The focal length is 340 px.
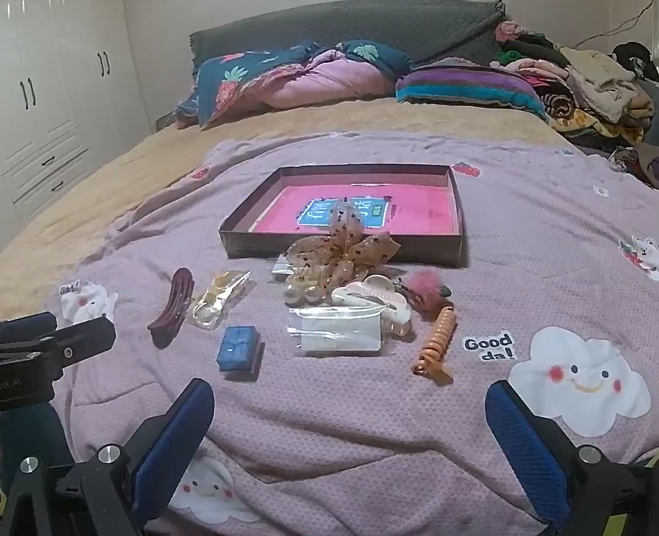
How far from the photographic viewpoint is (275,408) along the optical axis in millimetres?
248

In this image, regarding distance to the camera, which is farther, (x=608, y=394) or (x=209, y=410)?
(x=608, y=394)

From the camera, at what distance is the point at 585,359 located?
226 millimetres

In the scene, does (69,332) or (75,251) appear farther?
(75,251)

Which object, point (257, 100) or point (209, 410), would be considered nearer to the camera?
point (209, 410)

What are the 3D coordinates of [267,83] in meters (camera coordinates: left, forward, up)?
(0.279, 1.276, 0.800)

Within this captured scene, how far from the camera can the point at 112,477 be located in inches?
2.22

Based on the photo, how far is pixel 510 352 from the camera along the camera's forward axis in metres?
0.25

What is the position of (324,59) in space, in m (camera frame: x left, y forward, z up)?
(0.037, 1.332, 0.968)

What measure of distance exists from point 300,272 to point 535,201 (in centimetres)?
38.4

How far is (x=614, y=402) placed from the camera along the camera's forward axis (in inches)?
7.36

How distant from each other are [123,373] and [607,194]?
31.42 inches

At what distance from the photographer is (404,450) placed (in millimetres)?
216

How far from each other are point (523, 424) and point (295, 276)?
29.2cm

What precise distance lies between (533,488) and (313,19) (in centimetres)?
242.9

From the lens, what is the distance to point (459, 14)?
5.069ft

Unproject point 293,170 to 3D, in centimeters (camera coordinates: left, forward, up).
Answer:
(6.6, 58.6, 17.7)

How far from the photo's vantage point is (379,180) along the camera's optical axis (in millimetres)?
555

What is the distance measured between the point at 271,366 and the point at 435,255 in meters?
0.21

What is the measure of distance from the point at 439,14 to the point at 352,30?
0.57m

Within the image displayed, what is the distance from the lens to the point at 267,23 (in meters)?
1.82

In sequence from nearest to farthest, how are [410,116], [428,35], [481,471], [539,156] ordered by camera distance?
[481,471] → [539,156] → [410,116] → [428,35]

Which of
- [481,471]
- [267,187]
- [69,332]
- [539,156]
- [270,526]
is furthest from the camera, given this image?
[539,156]
